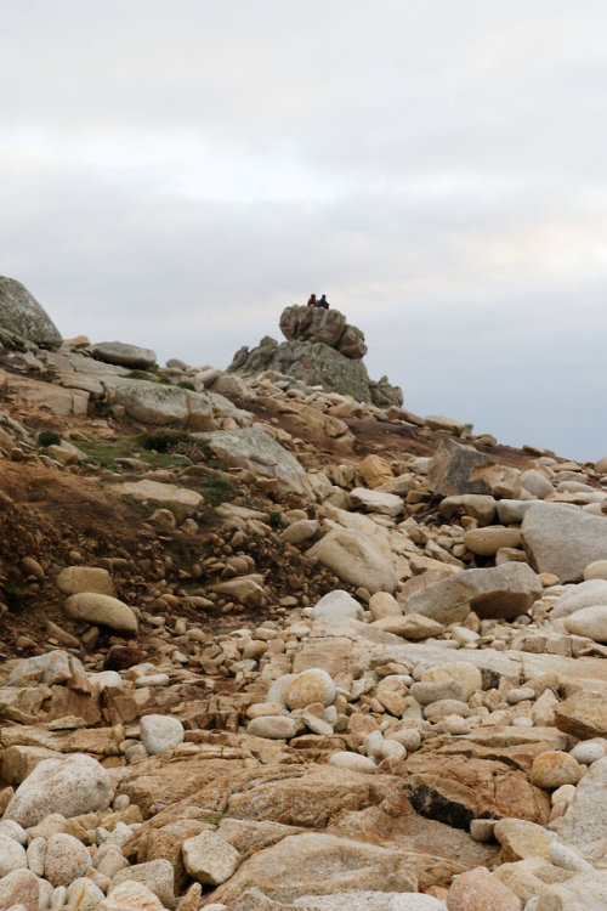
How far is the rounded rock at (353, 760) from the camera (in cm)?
560.2
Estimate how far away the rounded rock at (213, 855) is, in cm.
397.5
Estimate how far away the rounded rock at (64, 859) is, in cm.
407.8
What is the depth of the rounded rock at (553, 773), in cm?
503.1
